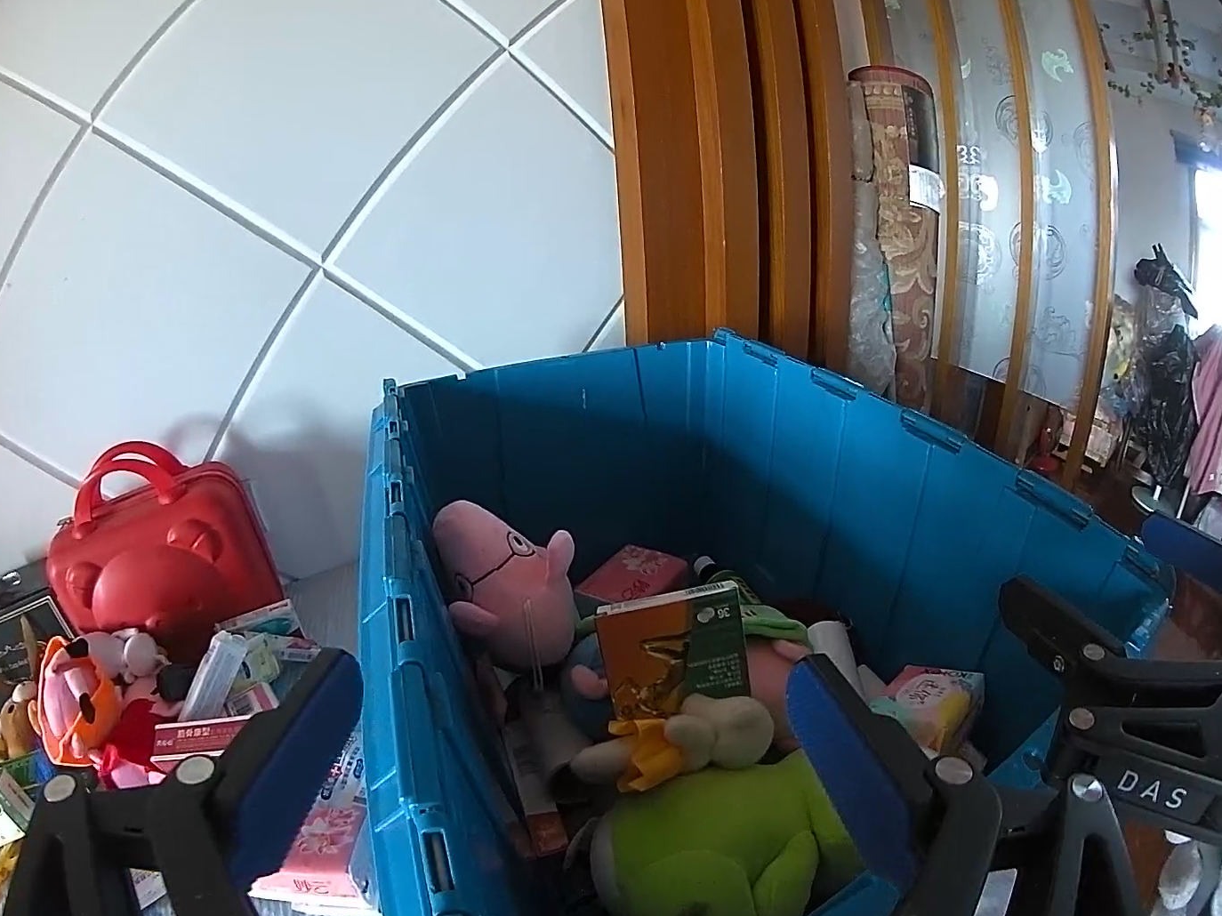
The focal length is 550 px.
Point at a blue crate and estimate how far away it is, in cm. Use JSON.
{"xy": [760, 460], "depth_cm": 56.1}
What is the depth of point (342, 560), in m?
0.779
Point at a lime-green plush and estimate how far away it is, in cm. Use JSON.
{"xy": [711, 862], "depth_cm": 20.7}
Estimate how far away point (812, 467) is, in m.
0.483
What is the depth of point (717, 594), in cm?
29.7
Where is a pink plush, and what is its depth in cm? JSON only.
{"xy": [514, 600], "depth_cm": 33.7}
